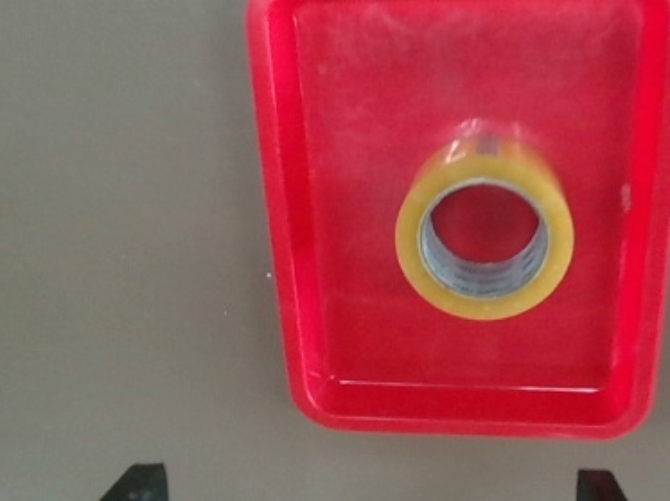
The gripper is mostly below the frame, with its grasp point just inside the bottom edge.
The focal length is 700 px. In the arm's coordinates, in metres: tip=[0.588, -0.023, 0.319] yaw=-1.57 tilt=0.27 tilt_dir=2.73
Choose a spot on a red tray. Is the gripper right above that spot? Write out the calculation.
Red tray: at (381, 58)
Where the gripper would land: (451, 168)
Offset right in the image ≈ -0.048 m
Offset up in the image ≈ 0.060 m
Image right, in the arm's axes = (cos(yaw), sin(yaw)) = (cos(-1.57), sin(-1.57)) = (0.001, -1.000)
Image up, in the arm's axes = (-sin(yaw), cos(yaw)) = (1.000, 0.001)
Move = offset right · image right + offset up · image up = -0.048 · (0.001, -1.000) + 0.060 · (1.000, 0.001) = (0.060, 0.048) m
Target = tip + move = (0.588, -0.023) + (0.060, 0.048) = (0.648, 0.025) m
Distance to move = √(0.060² + 0.048²) = 0.077 m
Lined up (within 0.02 m)? 0.077 ≥ 0.02, so no
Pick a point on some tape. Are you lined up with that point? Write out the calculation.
Tape: at (466, 288)
Where the gripper would land: (451, 168)
Offset right in the image ≈ 0.009 m
Offset up in the image ≈ -0.086 m
Image right, in the arm's axes = (cos(yaw), sin(yaw)) = (cos(-1.57), sin(-1.57)) = (0.001, -1.000)
Image up, in the arm's axes = (-sin(yaw), cos(yaw)) = (1.000, 0.001)
Move = offset right · image right + offset up · image up = 0.009 · (0.001, -1.000) + (-0.086) · (1.000, 0.001) = (-0.086, -0.009) m
Target = tip + move = (0.588, -0.023) + (-0.086, -0.009) = (0.502, -0.032) m
Distance to move = √((-0.086)² + (-0.009)²) = 0.086 m
Lined up (within 0.02 m)? 0.086 ≥ 0.02, so no
